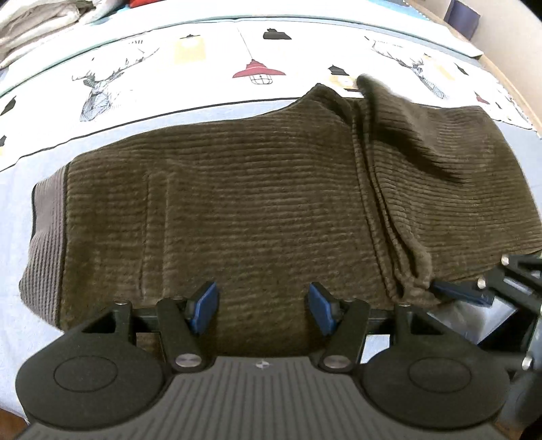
- depth of the bed sheet at (x=169, y=84) (inches): 11.7
- depth of point (x=462, y=242) (inches): 8.6
- depth of point (x=253, y=372) (inches): 2.3
- depth of point (x=300, y=74) (inches): 13.2
- depth of point (x=156, y=220) (inches): 7.2
- depth of point (x=268, y=127) (inches): 9.3
- real distance point (x=462, y=242) to the bed sheet at (x=169, y=84) (inches): 16.8
